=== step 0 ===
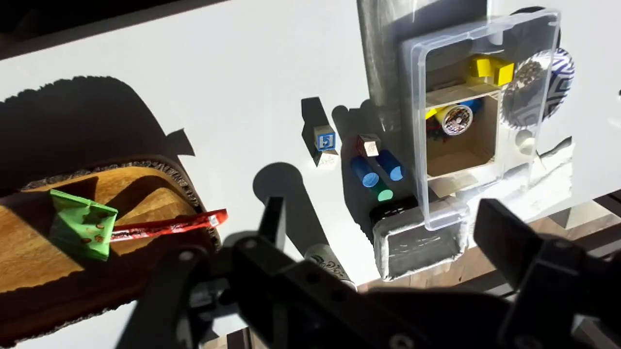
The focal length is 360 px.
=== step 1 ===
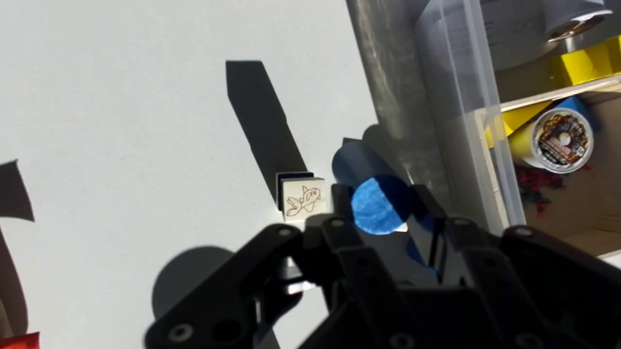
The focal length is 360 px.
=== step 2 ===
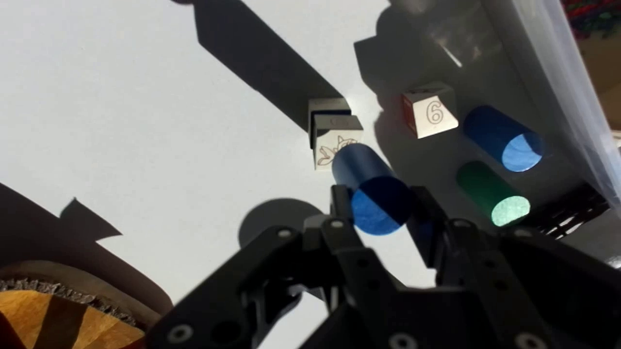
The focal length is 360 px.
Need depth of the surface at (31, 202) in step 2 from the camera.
30.0 centimetres

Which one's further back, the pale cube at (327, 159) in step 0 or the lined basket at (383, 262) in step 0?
the lined basket

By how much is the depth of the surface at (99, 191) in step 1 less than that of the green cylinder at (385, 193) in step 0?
33.0 centimetres

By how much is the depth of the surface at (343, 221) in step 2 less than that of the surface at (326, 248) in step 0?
59.3 centimetres

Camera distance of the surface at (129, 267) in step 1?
29.3 centimetres

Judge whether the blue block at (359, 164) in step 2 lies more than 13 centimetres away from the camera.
yep

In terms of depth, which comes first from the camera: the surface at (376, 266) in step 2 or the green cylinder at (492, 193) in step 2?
the surface at (376, 266) in step 2

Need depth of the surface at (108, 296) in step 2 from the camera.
29.0 centimetres

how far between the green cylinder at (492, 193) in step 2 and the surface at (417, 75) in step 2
10.6 centimetres

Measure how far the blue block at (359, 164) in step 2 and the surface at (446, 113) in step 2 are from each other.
10.9 centimetres

